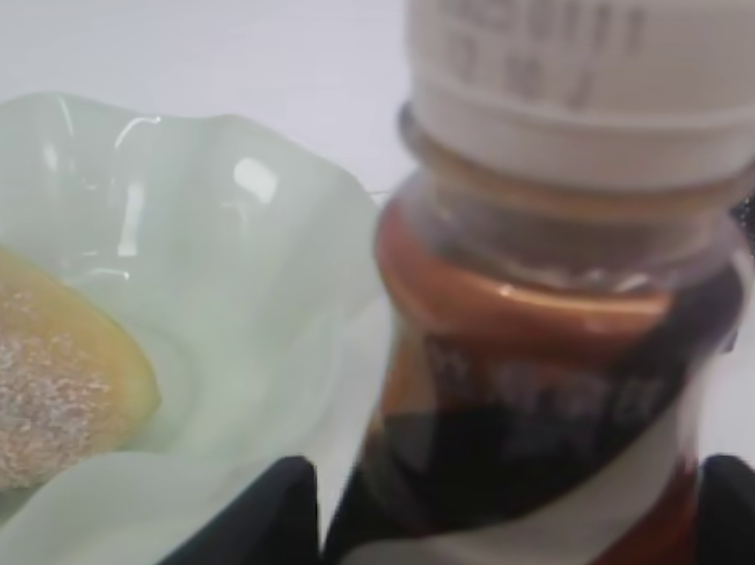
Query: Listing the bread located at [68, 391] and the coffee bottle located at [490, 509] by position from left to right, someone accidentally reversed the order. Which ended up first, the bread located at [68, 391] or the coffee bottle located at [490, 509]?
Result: the coffee bottle
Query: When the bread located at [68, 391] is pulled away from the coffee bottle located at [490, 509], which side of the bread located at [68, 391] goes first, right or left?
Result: left
